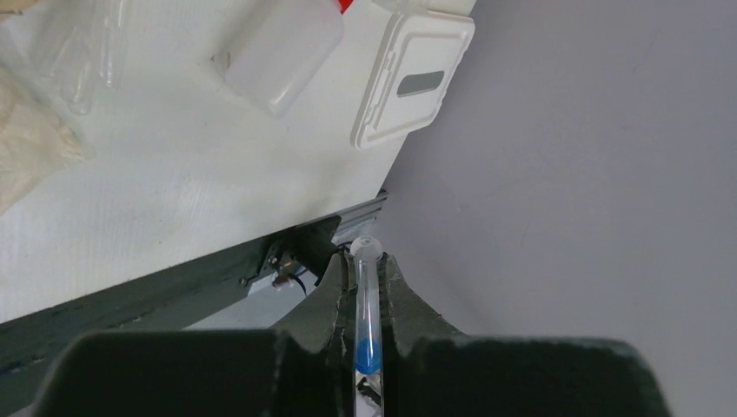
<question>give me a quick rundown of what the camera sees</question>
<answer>A dark gripper holds a small clear tube with something blue at its end, near a white tabletop with plastic containers and a bag on it, beside a plain pale wall.</answer>
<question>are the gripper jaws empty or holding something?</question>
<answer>They're closed on a small clear tube.</answer>
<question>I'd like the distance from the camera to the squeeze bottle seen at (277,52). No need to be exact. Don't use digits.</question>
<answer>thirty-one centimetres</answer>
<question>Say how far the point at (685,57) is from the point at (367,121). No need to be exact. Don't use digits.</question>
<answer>fifty-two centimetres</answer>
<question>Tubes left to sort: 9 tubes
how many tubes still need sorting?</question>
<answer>9 tubes</answer>
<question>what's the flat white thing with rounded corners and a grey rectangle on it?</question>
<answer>Looks like a plastic lid or box</answer>
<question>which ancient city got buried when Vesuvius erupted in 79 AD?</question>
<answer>Pompeii was buried by that eruption, along with nearby towns like Herculaneum.</answer>
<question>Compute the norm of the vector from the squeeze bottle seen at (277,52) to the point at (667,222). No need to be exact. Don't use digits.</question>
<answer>seventy centimetres</answer>
